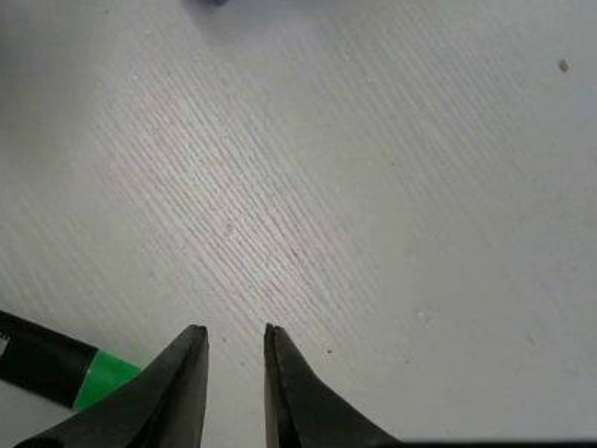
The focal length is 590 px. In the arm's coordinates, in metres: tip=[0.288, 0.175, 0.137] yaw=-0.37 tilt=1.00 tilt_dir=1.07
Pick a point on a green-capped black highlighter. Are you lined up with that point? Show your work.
Green-capped black highlighter: at (53, 365)
Spot straight below the gripper: (195, 337)
Offset right in the image ≈ -0.060 m
Offset up in the image ≈ -0.012 m
Image right, in the arm's axes = (cos(yaw), sin(yaw)) = (cos(-0.37), sin(-0.37)) = (0.932, -0.362)
Image up, in the arm's axes = (-sin(yaw), cos(yaw)) = (0.362, 0.932)
Move = offset right × image right + offset up × image up = -0.060 × (0.932, -0.362) + (-0.012) × (0.362, 0.932) = (-0.060, 0.011) m
Goal = tip + move = (0.288, 0.175) + (-0.060, 0.011) = (0.228, 0.186) m
Distance to move = √((-0.060)² + 0.011²) = 0.061 m
Lined up (within 0.02 m)? 0.061 ≥ 0.02, so no
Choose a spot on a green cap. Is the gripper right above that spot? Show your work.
Green cap: at (110, 373)
Spot straight below the gripper: (195, 337)
Offset right in the image ≈ -0.037 m
Offset up in the image ≈ -0.015 m
Image right, in the arm's axes = (cos(yaw), sin(yaw)) = (cos(-0.37), sin(-0.37)) = (0.932, -0.362)
Image up, in the arm's axes = (-sin(yaw), cos(yaw)) = (0.362, 0.932)
Move = offset right × image right + offset up × image up = -0.037 × (0.932, -0.362) + (-0.015) × (0.362, 0.932) = (-0.040, -0.001) m
Goal = tip + move = (0.288, 0.175) + (-0.040, -0.001) = (0.248, 0.174) m
Distance to move = √((-0.040)² + (-0.001)²) = 0.040 m
Lined up (within 0.02 m)? 0.040 ≥ 0.02, so no
